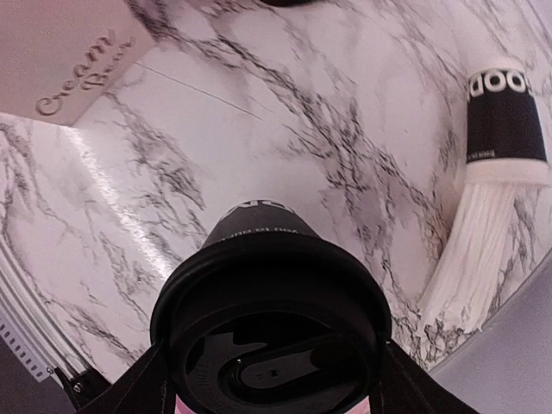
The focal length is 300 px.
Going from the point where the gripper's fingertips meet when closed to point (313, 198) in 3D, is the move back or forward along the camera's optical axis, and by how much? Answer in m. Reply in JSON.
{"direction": "forward", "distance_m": 0.150}

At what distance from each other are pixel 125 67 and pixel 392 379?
0.276 m

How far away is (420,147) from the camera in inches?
9.55

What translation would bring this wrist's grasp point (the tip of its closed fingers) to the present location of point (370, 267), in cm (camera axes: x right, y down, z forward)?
(9.0, 0.5, 16.1)

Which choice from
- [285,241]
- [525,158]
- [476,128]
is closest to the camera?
[285,241]

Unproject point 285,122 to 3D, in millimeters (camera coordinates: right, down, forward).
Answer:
(14, -67, 235)

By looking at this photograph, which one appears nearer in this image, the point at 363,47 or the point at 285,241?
the point at 285,241

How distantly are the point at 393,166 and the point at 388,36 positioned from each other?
0.121 metres

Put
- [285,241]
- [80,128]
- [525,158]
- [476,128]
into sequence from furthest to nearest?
[80,128] → [476,128] → [525,158] → [285,241]

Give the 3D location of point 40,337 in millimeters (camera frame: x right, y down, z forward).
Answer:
(-267, 155, 253)

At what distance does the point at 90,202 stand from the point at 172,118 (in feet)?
0.347

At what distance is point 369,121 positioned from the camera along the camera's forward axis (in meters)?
0.238

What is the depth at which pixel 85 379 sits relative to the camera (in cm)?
26.1

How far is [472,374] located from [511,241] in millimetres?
184

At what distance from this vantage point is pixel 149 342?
10.00 inches

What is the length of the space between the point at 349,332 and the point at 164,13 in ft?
0.905

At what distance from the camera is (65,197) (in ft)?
0.765

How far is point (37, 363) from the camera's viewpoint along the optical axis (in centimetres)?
25.7

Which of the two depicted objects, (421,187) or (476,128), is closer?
(476,128)

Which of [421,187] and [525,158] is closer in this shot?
[525,158]

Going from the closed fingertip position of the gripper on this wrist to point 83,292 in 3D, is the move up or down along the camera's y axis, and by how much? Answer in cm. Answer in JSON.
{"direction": "down", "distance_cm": 3.5}

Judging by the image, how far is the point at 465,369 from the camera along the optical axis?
295 millimetres

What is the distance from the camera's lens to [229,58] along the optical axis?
226 millimetres

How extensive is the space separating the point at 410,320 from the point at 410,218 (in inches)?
4.25

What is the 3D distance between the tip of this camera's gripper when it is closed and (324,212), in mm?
165

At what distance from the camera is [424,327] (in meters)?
0.267

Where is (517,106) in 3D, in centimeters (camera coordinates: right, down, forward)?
(20.1, -8.0, 17.2)
